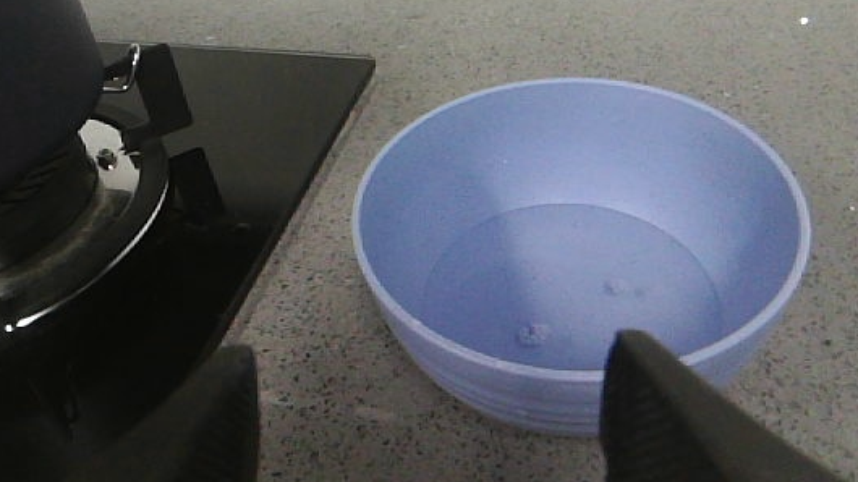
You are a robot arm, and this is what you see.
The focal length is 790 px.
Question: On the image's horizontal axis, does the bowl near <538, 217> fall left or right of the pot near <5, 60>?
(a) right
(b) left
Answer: a

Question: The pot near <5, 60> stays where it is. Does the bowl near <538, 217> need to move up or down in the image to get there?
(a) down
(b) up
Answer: b

